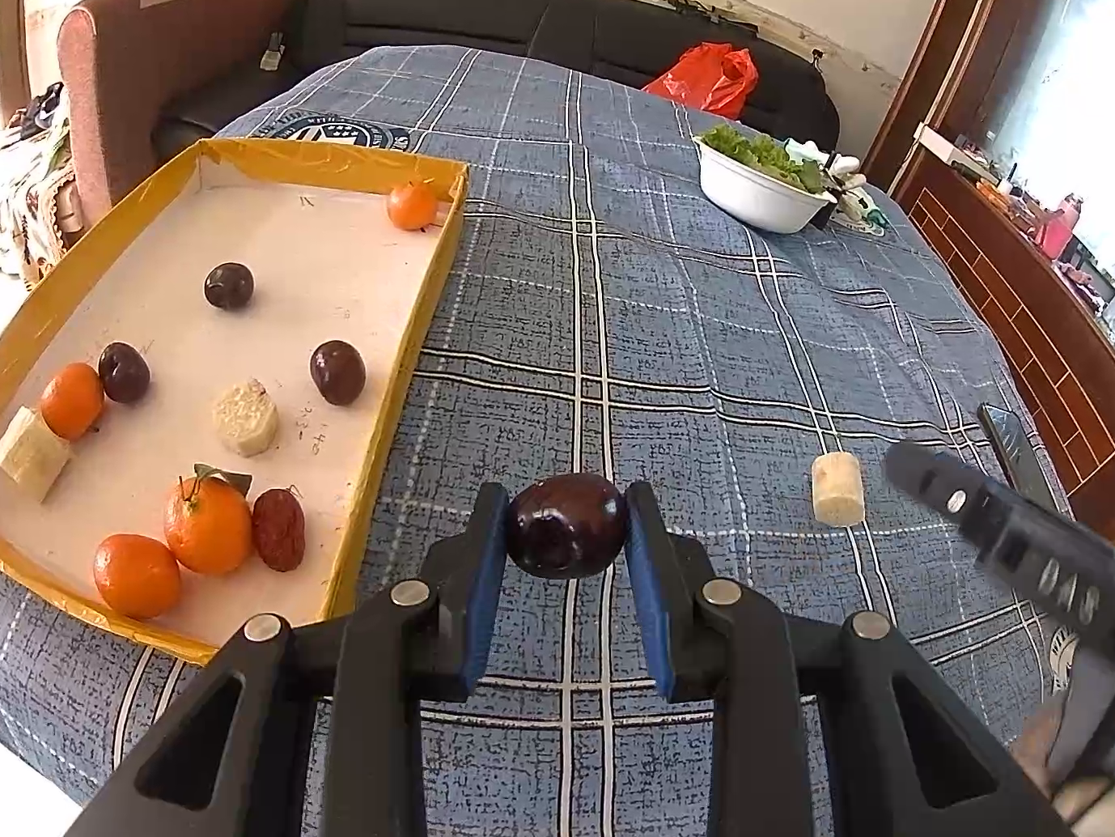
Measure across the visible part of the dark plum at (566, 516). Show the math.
Real size ≈ 2.5 cm
Edge pixels: (566, 474), (566, 578)
Size in pixels = 578 - 474 = 104 px
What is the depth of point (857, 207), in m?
0.570
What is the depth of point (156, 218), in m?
0.254
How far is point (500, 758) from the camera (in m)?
0.127
